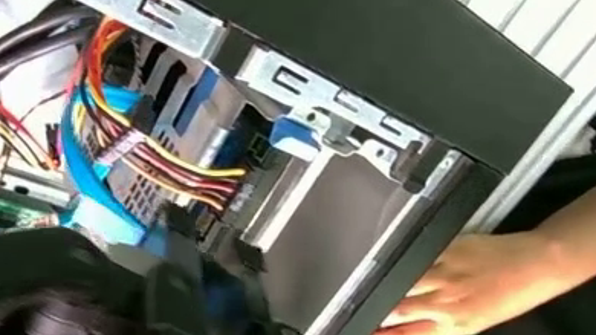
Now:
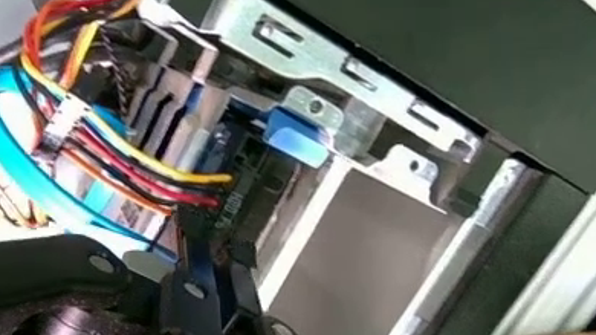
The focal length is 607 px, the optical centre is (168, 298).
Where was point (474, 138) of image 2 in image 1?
[426, 137]
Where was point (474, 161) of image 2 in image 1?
[424, 153]
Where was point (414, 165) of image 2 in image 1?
[380, 152]
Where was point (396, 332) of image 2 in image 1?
[358, 271]
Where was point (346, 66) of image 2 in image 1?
[337, 96]
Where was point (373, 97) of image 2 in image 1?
[355, 116]
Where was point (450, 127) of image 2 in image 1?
[408, 132]
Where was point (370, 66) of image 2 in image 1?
[355, 95]
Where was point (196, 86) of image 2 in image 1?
[210, 71]
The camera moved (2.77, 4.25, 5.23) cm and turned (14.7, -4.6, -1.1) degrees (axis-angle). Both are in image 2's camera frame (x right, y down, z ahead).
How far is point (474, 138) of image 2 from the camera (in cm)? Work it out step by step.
In image 1: (426, 137)
Lens distortion: small
Without the rotation = (426, 137) rotated by (-14.7, 4.6, 1.1) degrees = (478, 299)
Parallax in y = 299 - 138 = 161 px
Pixels from centre = 299 - 298 = 1 px
Depth = (focal length × move down - pixels from centre × move ahead) / parallax = (607 × 4.25 - 1 × 5.23) / 161 = (2579.75 - 5.23) / 161 = 2574.52 / 161 = 16.0 cm
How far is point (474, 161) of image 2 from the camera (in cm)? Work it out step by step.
In image 1: (424, 153)
Lens distortion: small
Without the rotation = (424, 153) rotated by (-14.7, 4.6, 1.1) degrees = (477, 314)
Parallax in y = 314 - 161 = 153 px
Pixels from centre = 314 - 298 = 16 px
Depth = (focal length × move down - pixels from centre × move ahead) / parallax = (607 × 4.25 - 16 × 5.23) / 153 = (2579.75 - 83.68) / 153 = 2496.07 / 153 = 16.3 cm
